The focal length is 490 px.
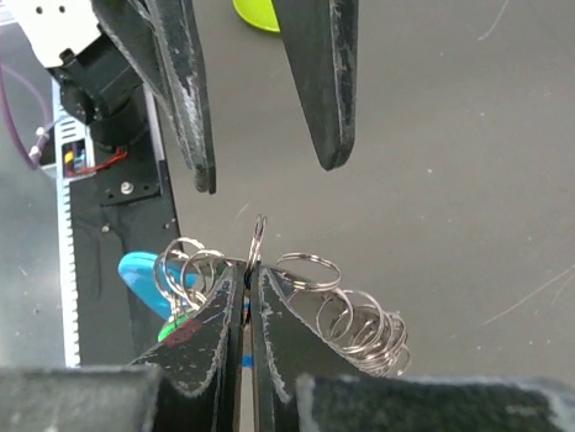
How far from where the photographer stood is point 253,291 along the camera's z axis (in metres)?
0.120

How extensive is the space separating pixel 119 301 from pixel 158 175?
0.149 m

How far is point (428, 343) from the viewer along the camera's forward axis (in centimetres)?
46.2

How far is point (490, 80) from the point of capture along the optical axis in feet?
1.995

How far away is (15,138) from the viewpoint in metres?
0.558

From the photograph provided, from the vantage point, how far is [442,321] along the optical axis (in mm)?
471

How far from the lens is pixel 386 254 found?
503 millimetres

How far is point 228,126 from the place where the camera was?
584 mm

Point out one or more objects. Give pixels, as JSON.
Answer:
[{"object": "keyring", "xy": [258, 240]}]

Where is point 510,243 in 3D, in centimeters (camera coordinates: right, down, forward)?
(22.8, 2.8, 50.7)

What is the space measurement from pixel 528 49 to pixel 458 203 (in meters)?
0.257

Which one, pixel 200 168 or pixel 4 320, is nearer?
pixel 200 168

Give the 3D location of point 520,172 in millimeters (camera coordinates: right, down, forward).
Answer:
(257, -49, 547)

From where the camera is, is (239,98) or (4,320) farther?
(239,98)

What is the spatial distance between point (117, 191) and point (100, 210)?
0.092 feet

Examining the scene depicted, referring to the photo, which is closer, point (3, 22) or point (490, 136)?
point (490, 136)

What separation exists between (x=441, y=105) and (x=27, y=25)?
0.454m

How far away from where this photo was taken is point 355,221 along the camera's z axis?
20.55 inches
